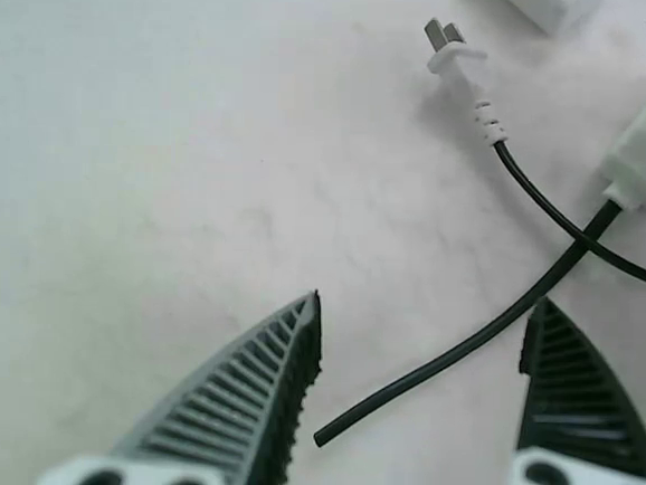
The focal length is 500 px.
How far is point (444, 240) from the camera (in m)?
0.188
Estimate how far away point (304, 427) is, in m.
0.182
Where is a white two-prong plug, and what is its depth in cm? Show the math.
Pixel: (459, 66)
Edges: (451, 93), (487, 64)
Size in the image = √((487 − 451)² + (93 − 64)²) = 46 px
Actual size ≈ 1.8 cm
Distance from the camera = focal length × actual size ÷ size in the image = 500 × 1.8 ÷ 46 = 19.6 cm
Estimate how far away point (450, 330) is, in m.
0.180
